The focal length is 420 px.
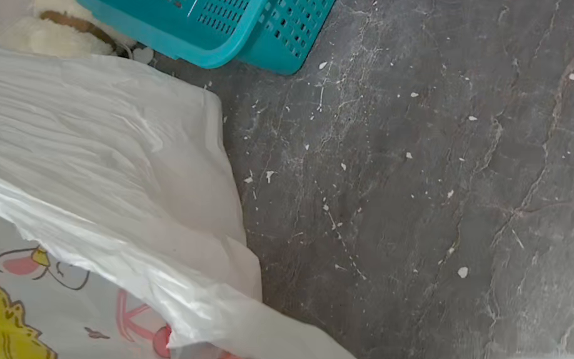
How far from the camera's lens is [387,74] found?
0.360 meters

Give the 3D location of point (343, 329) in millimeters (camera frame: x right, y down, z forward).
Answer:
(47, 109, 335)

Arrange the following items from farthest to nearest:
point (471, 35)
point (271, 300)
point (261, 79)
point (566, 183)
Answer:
point (261, 79), point (271, 300), point (471, 35), point (566, 183)

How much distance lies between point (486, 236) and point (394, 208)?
0.076 m

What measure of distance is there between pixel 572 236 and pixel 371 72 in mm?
211

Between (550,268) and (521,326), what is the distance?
0.041 meters

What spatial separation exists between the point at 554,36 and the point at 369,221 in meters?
0.201

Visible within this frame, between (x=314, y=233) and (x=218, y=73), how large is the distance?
0.707ft

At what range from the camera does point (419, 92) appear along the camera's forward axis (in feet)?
1.105

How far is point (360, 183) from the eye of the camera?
0.352 metres

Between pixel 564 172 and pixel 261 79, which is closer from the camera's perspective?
pixel 564 172

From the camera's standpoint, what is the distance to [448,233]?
29.8 cm

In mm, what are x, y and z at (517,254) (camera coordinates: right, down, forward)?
(160, 50, 266)

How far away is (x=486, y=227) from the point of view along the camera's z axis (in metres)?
0.282

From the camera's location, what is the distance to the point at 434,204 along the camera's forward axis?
310 millimetres

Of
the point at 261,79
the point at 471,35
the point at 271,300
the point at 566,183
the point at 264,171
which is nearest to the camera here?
the point at 566,183

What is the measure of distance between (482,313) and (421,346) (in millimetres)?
50

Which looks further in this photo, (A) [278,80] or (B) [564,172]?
(A) [278,80]

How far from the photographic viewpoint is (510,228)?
0.271 metres

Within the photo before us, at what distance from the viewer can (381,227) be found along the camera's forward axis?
33.2 centimetres

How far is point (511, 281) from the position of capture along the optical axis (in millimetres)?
265

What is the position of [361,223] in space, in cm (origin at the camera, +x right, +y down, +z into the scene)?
(6.4, 3.4, 34.4)

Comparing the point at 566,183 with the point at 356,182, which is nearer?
the point at 566,183
